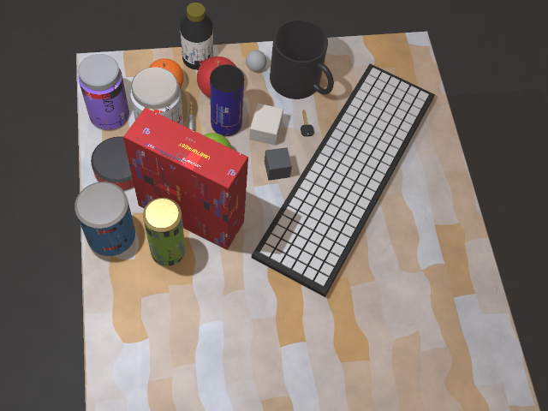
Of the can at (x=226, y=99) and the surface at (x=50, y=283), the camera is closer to the can at (x=226, y=99).
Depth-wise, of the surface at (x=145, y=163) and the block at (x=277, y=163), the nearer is the surface at (x=145, y=163).
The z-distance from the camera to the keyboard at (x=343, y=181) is 1.177 m.
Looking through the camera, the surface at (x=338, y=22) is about 2.302 m away.
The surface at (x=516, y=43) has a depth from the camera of 2.315 m.
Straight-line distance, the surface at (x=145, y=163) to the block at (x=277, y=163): 0.243 m.
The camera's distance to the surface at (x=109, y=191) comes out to 1.037 m.
